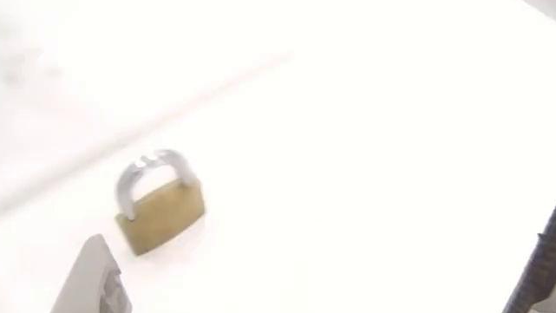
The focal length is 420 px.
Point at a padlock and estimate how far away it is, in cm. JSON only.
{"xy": [162, 204], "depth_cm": 21.1}
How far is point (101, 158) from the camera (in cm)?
25.1
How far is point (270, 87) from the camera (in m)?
0.300
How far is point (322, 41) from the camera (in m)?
0.334
